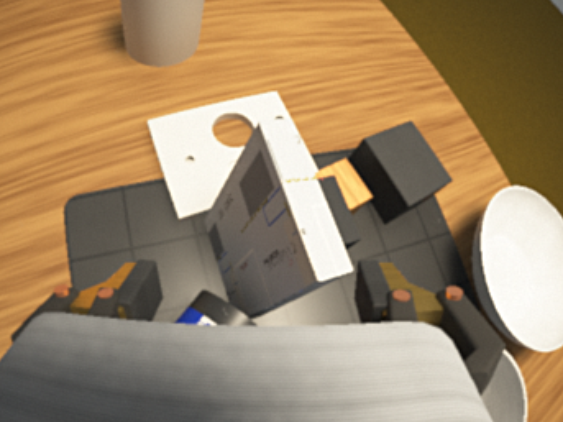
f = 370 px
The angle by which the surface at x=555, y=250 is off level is 56°.
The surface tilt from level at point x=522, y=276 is 0°.
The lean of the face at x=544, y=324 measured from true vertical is 41°.
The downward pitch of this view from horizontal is 63°.
